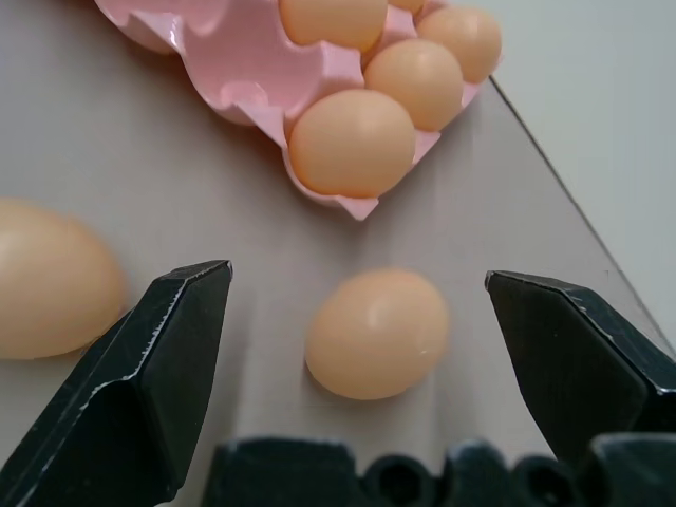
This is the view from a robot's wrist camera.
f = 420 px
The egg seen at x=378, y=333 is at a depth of 4.4 in.
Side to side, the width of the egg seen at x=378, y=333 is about 1.4 in.
